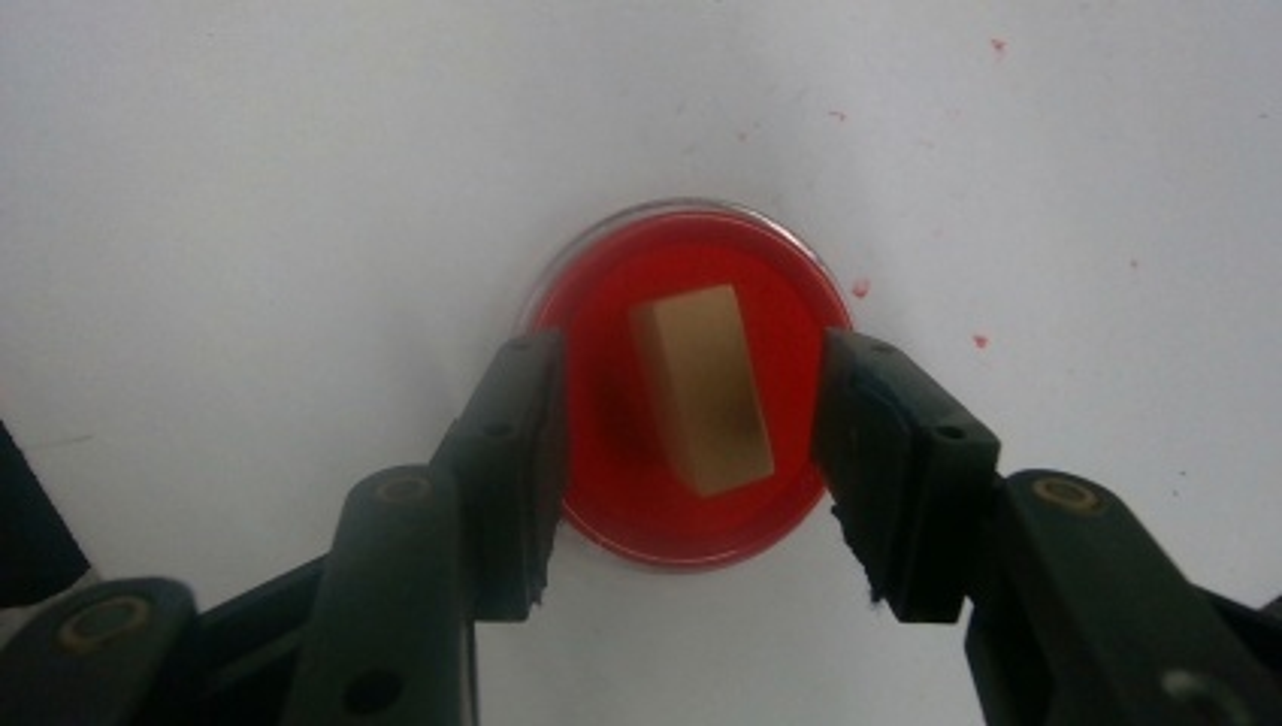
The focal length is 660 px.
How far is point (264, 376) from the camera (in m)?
0.13
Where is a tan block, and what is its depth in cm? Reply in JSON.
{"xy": [702, 382], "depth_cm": 11.9}
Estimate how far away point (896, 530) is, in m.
0.08
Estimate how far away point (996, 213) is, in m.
0.17
